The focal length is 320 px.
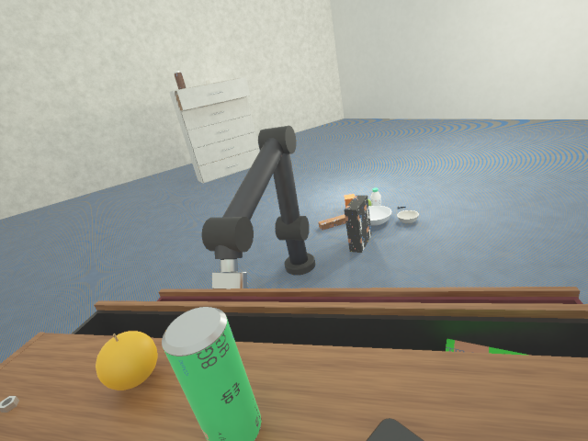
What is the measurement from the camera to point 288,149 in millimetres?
1162

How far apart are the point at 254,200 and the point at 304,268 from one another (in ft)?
1.524

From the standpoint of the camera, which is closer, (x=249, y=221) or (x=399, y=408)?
(x=399, y=408)

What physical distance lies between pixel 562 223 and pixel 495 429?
143.1cm

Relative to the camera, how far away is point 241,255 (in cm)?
91.9

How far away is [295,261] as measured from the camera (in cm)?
135.2

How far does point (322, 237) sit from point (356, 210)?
33.0 cm

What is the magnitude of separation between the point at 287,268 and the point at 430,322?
0.959 meters

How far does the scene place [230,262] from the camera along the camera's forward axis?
905 millimetres

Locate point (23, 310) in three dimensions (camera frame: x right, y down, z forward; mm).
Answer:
(-1277, 427, 1509)

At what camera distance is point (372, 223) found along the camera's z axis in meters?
1.579

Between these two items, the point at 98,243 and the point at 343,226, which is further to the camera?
the point at 98,243

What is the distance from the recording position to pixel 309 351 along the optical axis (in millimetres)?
385

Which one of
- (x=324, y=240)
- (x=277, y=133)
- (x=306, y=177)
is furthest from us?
(x=306, y=177)

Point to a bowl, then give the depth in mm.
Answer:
[378,214], 1702 mm

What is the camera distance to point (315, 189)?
7.508ft

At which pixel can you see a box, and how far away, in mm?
(332, 222), 1685 mm

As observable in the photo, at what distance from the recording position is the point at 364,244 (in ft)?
4.728

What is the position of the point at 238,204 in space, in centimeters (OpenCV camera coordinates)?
(-16.6, -4.8, 95.8)
